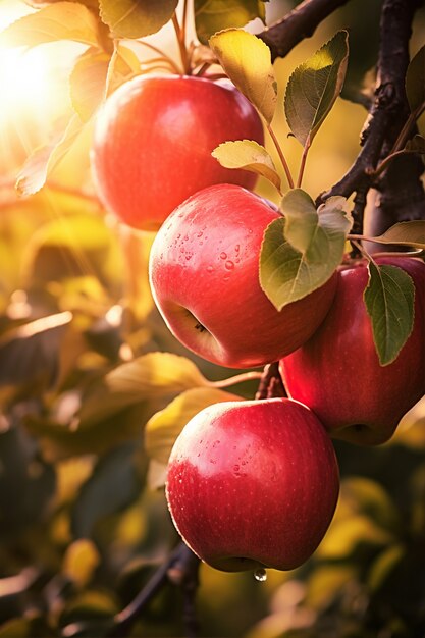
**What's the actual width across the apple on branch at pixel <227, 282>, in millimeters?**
69 mm or so.

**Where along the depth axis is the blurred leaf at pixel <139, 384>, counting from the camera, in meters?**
It's 0.601 m away.

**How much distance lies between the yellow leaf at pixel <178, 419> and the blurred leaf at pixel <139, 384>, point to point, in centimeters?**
Estimated: 6.2 cm.

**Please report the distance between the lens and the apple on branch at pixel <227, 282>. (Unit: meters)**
Close to 0.457 m.

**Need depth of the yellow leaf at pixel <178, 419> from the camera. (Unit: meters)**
0.544 m.

